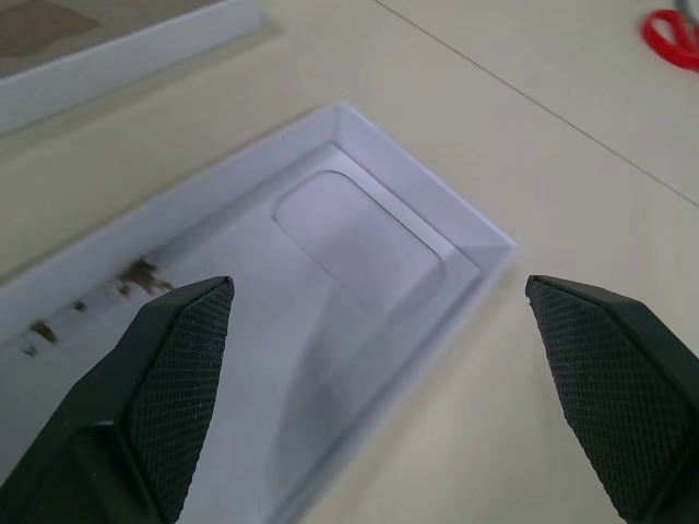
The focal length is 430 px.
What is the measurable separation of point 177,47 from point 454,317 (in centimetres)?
19.1

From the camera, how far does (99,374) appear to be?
0.201ft

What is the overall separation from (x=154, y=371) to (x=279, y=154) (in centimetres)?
15.2

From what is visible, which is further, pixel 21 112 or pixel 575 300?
pixel 21 112

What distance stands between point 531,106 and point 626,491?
26.7cm

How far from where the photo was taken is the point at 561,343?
0.284 ft

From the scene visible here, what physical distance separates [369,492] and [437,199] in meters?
0.12

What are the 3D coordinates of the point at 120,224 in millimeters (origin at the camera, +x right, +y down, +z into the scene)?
(-82, -14, 158)

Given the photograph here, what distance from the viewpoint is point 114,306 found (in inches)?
5.89

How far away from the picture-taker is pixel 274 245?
179 millimetres

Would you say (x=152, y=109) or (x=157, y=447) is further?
(x=152, y=109)

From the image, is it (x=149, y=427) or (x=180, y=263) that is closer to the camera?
(x=149, y=427)

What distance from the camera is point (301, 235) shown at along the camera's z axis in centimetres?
18.6

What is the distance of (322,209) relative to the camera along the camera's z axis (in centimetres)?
19.5

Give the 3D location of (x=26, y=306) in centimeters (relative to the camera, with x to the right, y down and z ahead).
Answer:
(-10.5, 1.5, 14.1)

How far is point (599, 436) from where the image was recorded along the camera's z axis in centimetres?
7.4

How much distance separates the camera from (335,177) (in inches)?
8.13

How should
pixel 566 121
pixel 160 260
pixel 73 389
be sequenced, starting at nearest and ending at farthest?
pixel 73 389
pixel 160 260
pixel 566 121

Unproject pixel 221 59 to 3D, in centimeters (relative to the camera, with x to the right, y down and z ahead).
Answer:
(-6.5, -10.8, 22.7)

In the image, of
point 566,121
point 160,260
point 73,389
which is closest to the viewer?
point 73,389

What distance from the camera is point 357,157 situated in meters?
0.21

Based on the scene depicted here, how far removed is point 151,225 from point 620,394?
156 millimetres

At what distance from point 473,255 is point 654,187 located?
157 millimetres
